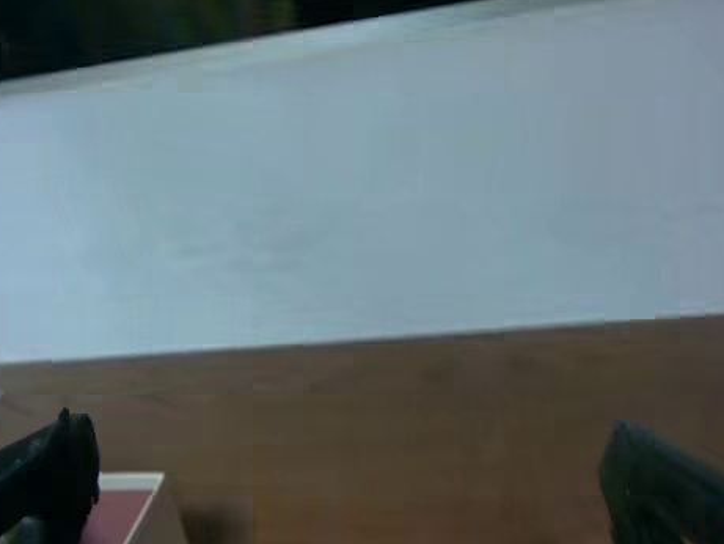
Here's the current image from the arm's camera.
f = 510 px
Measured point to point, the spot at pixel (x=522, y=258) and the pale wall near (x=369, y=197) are 7.5 in apart.
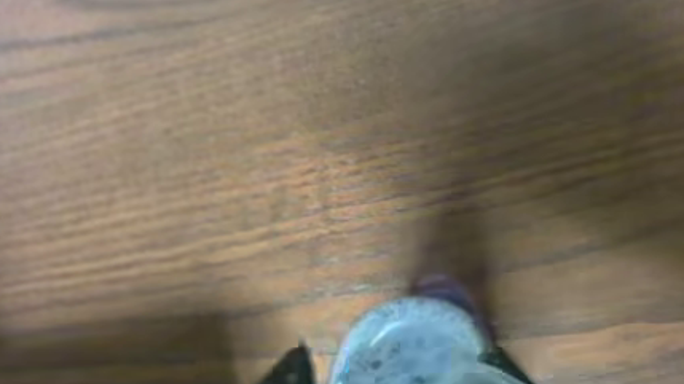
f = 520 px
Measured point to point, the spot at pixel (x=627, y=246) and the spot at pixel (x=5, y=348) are 11.5 in apart.
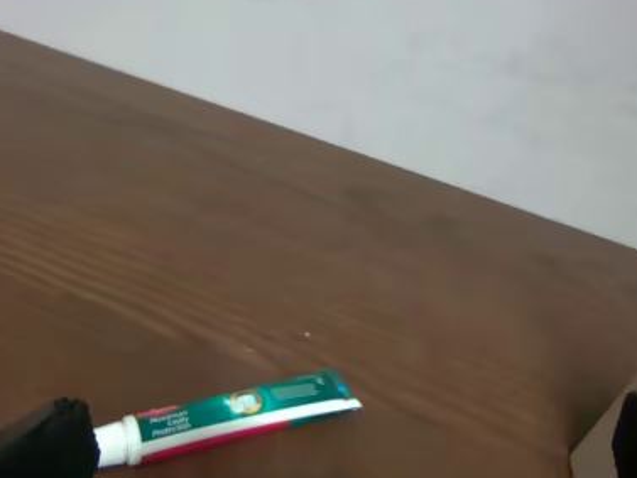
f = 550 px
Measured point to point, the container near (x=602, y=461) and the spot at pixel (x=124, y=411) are 9.6 in apart.
